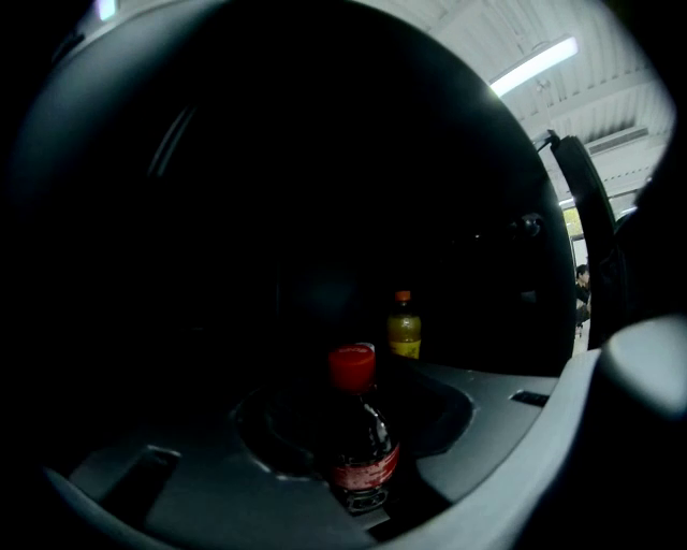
Compute the depth of the orange-capped bottle at (x=403, y=329) in camera coordinates. 0.26 m
What's the depth to the spot at (x=393, y=345)? 0.26 m
How far is the spot at (x=411, y=319) from me, looking through this camera? 0.27 m
Depth to the spot at (x=394, y=317), please. 0.27 m
Judging from the image, how far is the spot at (x=393, y=345) from the orange-capped bottle at (x=403, y=329)? 0.03 m
